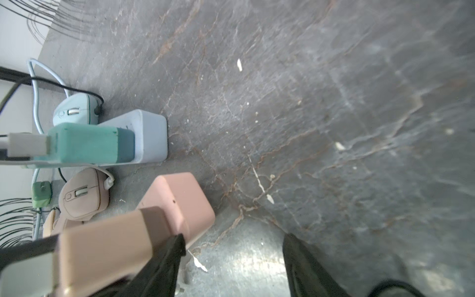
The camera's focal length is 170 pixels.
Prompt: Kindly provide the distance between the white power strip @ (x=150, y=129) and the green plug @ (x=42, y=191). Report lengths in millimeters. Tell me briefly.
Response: Approximately 449 mm.

